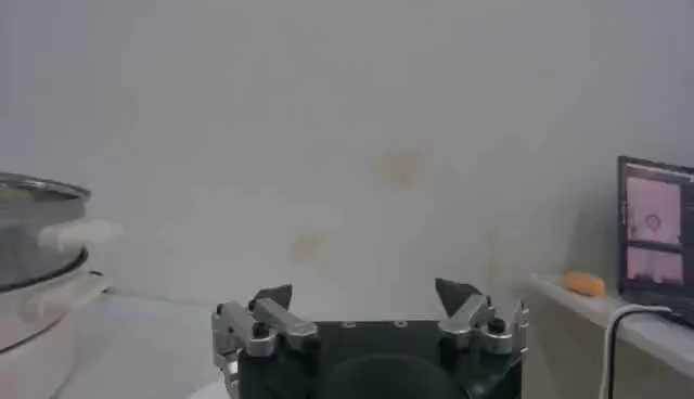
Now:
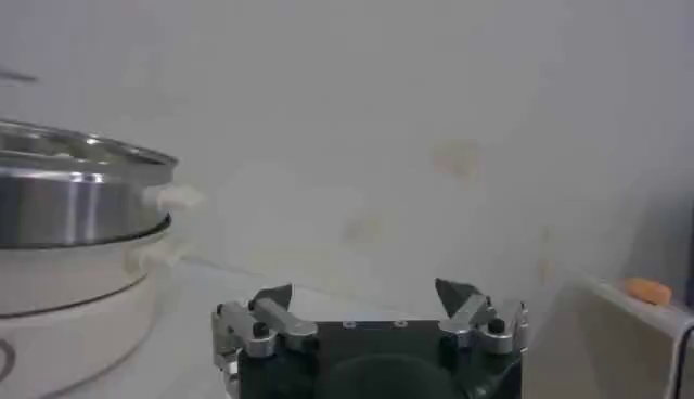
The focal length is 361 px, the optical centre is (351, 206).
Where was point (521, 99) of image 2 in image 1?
[453, 106]
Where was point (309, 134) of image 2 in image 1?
[245, 154]
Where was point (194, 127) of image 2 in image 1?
[122, 154]
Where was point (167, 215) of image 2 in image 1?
[82, 250]
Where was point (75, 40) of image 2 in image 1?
out of view
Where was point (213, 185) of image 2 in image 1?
[146, 214]
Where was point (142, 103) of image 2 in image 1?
[62, 132]
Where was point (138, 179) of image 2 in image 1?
[37, 219]
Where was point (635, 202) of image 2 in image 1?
[568, 198]
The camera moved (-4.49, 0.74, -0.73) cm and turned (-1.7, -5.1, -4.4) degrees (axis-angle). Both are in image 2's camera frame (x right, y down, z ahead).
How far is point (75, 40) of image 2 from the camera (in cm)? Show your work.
Same point in image 1: out of view, so can't triangulate
Estimated depth ≈ 65.5 cm
